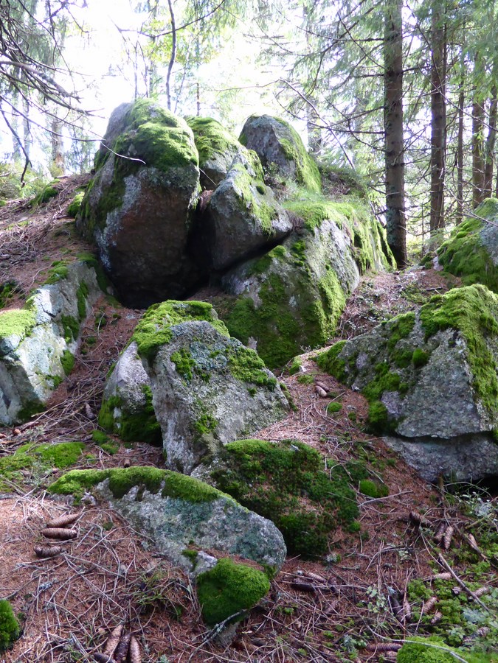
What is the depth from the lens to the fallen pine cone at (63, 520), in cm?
297.5
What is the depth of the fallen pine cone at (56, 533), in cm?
285.7
